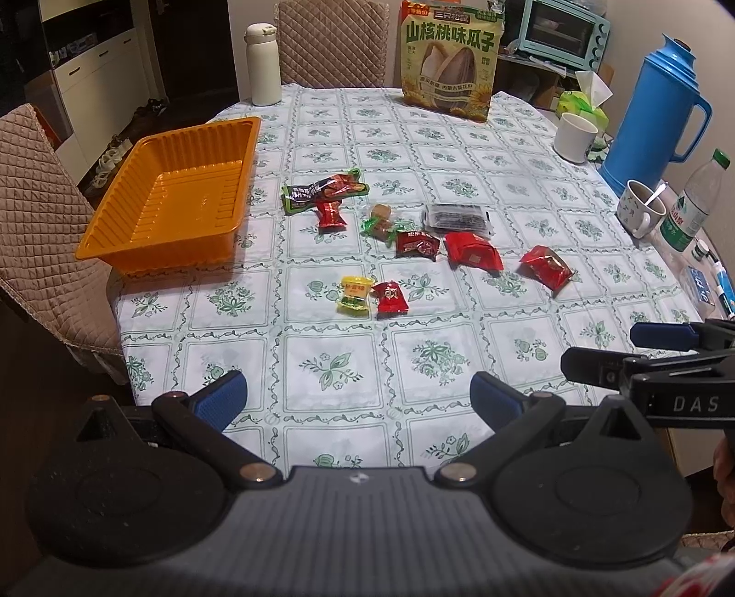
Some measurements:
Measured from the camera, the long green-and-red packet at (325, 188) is 42 centimetres away.
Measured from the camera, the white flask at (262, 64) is 57 centimetres away.
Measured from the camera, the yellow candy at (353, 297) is 33 centimetres away.
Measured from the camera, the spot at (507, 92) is 131 centimetres away.
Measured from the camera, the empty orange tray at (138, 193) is 42 centimetres away.
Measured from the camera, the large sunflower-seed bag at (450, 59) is 54 centimetres away.
